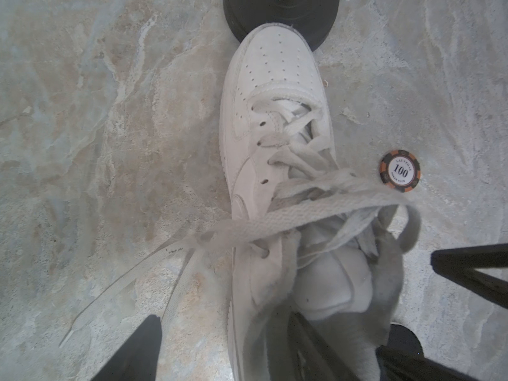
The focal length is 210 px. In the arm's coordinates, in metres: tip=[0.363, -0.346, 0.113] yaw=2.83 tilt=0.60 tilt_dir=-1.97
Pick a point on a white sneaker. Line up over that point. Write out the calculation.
White sneaker: pixel (266, 168)
Where the gripper would land: (220, 276)
Gap right in the picture ≈ 0.025 m
Gap up in the picture ≈ 0.070 m
Picture right, in the arm's axes = (cos(yaw), sin(yaw)) = (cos(2.83), sin(2.83)) = (-0.952, 0.307)
Picture up, in the arm's axes = (-sin(yaw), cos(yaw)) = (-0.307, -0.952)
Move = gap right × picture right + gap up × picture up = 0.025 × (-0.952, 0.307) + 0.070 × (-0.307, -0.952) = (-0.045, -0.059) m
Goal = tip + move = (0.363, -0.346) + (-0.045, -0.059) = (0.318, -0.405) m
Length of the move = √((-0.045)² + (-0.059)²) = 0.074 m
Lined up before moving (within 0.02 m)? 0.074 ≥ 0.02, so no
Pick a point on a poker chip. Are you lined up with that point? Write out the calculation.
Poker chip: pixel (399, 165)
Where the gripper would land: (220, 276)
Gap right in the picture ≈ 0.172 m
Gap up in the picture ≈ 0.093 m
Picture right, in the arm's axes = (cos(yaw), sin(yaw)) = (cos(2.83), sin(2.83)) = (-0.952, 0.307)
Picture up, in the arm's axes = (-sin(yaw), cos(yaw)) = (-0.307, -0.952)
Move = gap right × picture right + gap up × picture up = 0.172 × (-0.952, 0.307) + 0.093 × (-0.307, -0.952) = (-0.192, -0.036) m
Goal = tip + move = (0.363, -0.346) + (-0.192, -0.036) = (0.171, -0.382) m
Length of the move = √((-0.192)² + (-0.036)²) = 0.195 m
Lined up (within 0.02 m)? 0.195 ≥ 0.02, so no
